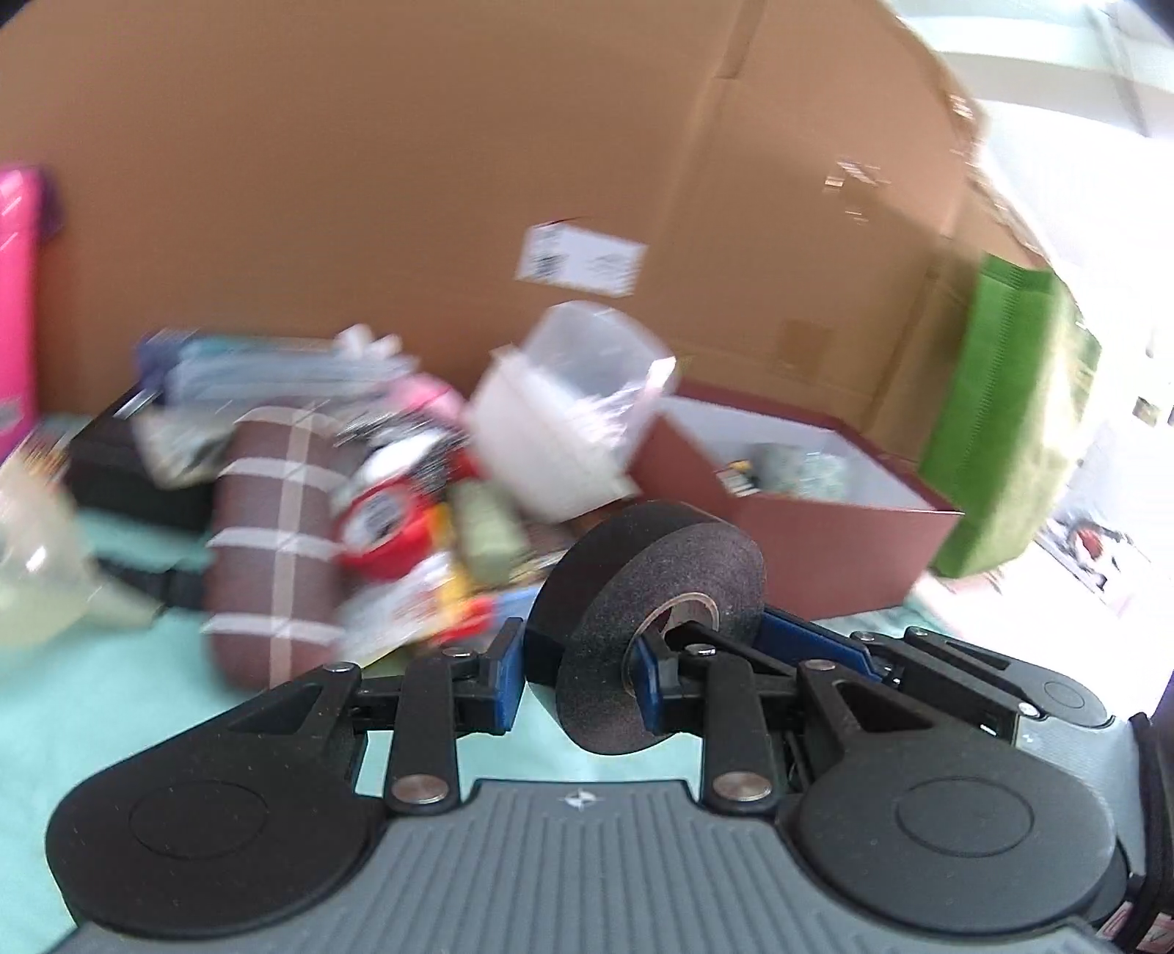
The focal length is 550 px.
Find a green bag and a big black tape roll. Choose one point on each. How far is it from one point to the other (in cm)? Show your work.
Green bag: pixel (1000, 455), depth ≈ 45.5 cm
Big black tape roll: pixel (658, 561), depth ≈ 12.8 cm
Offset in the image plane ≈ 43.3 cm
Depth offset = 45.5 − 12.8 = 32.7 cm
Distance = √(offset in the image plane² + depth offset²) = √(43.3² + 32.7²) = 54.3 cm
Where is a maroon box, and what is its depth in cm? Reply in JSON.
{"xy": [858, 555], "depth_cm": 34.3}
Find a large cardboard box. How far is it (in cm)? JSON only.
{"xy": [283, 166], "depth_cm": 25.3}
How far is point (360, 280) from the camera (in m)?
0.313
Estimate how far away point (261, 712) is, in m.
0.073
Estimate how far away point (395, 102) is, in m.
0.254
